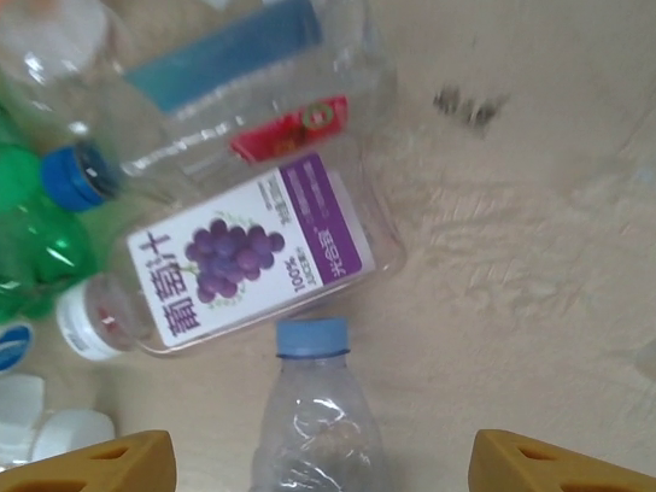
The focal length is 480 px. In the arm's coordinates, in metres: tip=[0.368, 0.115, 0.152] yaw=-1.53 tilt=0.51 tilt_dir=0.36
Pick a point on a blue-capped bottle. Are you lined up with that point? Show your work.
Blue-capped bottle: at (309, 399)
Going straight down, the gripper lands at: (374, 357)
Offset right in the picture ≈ -0.028 m
Offset up in the picture ≈ -0.016 m
Picture right, in the arm's axes = (cos(yaw), sin(yaw)) = (cos(-1.53), sin(-1.53)) = (0.041, -0.999)
Picture up, in the arm's axes = (-sin(yaw), cos(yaw)) = (0.999, 0.041)
Move = offset right * picture right + offset up * picture up = -0.028 * (0.041, -0.999) + (-0.016) * (0.999, 0.041) = (-0.017, 0.027) m
Goal = tip + move = (0.368, 0.115) + (-0.017, 0.027) = (0.351, 0.142) m
Length of the move = sqrt((-0.017)^2 + 0.027^2) = 0.032 m
Lined up (within 0.02 m)? 0.032 >= 0.02, so no
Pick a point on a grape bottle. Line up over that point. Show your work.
Grape bottle: at (250, 255)
Going straight down, the gripper lands at: (374, 357)
Offset right in the picture ≈ -0.048 m
Offset up in the picture ≈ 0.047 m
Picture right, in the arm's axes = (cos(yaw), sin(yaw)) = (cos(-1.53), sin(-1.53)) = (0.041, -0.999)
Picture up, in the arm's axes = (-sin(yaw), cos(yaw)) = (0.999, 0.041)
Move = offset right * picture right + offset up * picture up = -0.048 * (0.041, -0.999) + 0.047 * (0.999, 0.041) = (0.045, 0.050) m
Goal = tip + move = (0.368, 0.115) + (0.045, 0.050) = (0.413, 0.165) m
Length of the move = sqrt(0.045^2 + 0.050^2) = 0.067 m
Lined up before moving (within 0.02 m)? 0.067 >= 0.02, so no
